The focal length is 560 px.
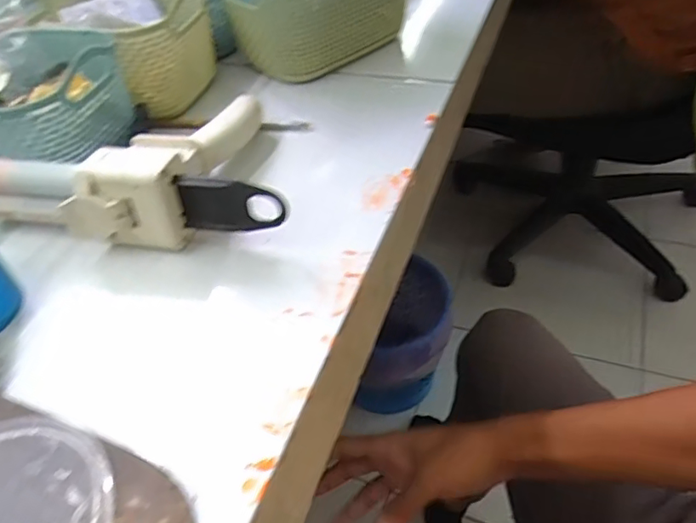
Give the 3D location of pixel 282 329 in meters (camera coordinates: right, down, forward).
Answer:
(-0.037, 0.038, 0.314)

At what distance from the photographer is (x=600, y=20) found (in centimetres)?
92.0

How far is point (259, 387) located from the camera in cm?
28.6

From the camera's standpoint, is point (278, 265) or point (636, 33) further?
point (636, 33)

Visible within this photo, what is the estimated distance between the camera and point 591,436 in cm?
44.6

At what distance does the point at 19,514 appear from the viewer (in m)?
0.239

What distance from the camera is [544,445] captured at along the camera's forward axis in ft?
1.472

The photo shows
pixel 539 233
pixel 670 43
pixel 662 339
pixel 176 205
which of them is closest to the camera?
pixel 176 205

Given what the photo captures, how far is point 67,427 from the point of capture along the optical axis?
0.270m

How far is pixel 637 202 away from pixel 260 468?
1.373 metres

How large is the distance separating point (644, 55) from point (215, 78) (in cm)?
76.4

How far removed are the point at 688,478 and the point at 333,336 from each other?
30.8 cm

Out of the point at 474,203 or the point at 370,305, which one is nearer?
the point at 370,305

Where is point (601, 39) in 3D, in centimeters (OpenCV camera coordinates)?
(41.4, -36.4, 94.5)

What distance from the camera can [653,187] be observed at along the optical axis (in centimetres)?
140.9

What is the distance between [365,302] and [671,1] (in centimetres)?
85.3

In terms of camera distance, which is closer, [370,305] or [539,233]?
[370,305]

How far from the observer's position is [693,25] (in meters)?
0.903

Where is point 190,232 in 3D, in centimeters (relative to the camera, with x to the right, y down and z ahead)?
(-10.2, -1.9, 35.8)

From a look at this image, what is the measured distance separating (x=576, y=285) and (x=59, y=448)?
1246 millimetres

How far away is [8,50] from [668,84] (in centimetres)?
100.3

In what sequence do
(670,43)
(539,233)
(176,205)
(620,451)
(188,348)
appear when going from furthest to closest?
1. (539,233)
2. (670,43)
3. (620,451)
4. (176,205)
5. (188,348)

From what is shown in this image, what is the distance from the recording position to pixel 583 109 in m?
1.052
